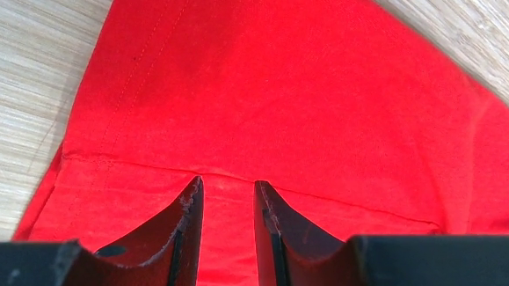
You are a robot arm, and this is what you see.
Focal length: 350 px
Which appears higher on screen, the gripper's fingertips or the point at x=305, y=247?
the gripper's fingertips
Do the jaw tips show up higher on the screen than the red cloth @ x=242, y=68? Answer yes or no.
no
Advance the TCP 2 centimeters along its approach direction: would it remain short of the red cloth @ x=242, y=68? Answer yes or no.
yes
